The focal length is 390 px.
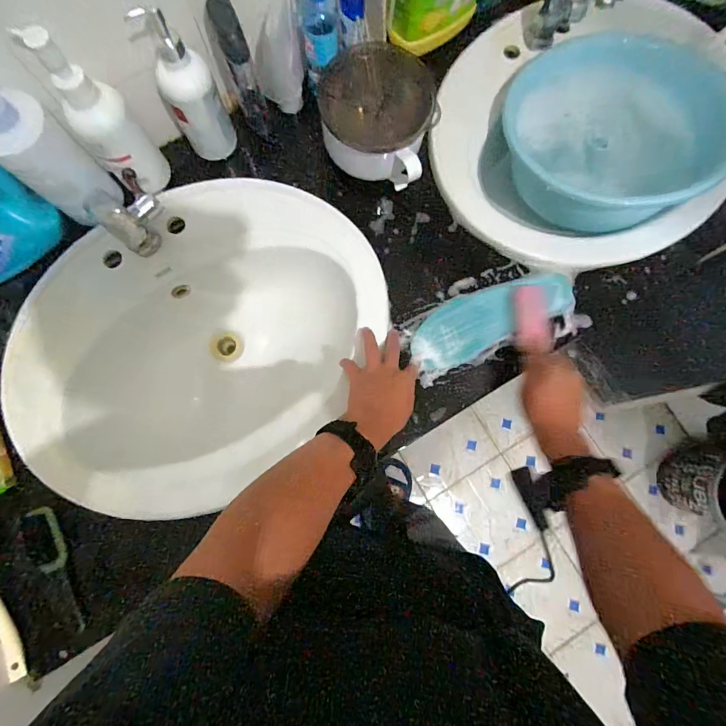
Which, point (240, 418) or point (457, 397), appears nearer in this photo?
point (457, 397)

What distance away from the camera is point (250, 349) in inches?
27.28

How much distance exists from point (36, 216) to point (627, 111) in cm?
88.9

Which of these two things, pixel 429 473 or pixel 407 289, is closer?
pixel 407 289

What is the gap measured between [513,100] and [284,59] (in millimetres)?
351

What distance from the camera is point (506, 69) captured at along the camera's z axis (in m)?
0.633

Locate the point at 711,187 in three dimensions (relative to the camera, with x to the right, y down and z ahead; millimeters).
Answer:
(508, -257, 568)

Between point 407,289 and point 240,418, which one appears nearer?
point 407,289

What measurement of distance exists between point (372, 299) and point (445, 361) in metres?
0.142

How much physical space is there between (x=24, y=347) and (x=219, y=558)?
46.6 centimetres

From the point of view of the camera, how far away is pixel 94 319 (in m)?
0.564

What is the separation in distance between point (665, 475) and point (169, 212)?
158.6 centimetres

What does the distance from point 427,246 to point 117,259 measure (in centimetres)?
45.7

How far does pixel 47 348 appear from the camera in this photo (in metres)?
0.543

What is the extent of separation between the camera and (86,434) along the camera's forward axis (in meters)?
0.569

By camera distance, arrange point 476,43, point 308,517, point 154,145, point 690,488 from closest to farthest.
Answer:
point 308,517 < point 154,145 < point 476,43 < point 690,488

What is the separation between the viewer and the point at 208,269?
0.625 m

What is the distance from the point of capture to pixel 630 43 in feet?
2.009

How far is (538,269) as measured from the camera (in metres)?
0.596

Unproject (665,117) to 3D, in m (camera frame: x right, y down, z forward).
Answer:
(0.473, -0.385, 0.609)

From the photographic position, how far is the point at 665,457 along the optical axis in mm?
1285

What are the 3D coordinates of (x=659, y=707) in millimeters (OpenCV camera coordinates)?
(213, 247, 279)

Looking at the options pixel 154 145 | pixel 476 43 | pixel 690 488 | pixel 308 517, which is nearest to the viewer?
pixel 308 517
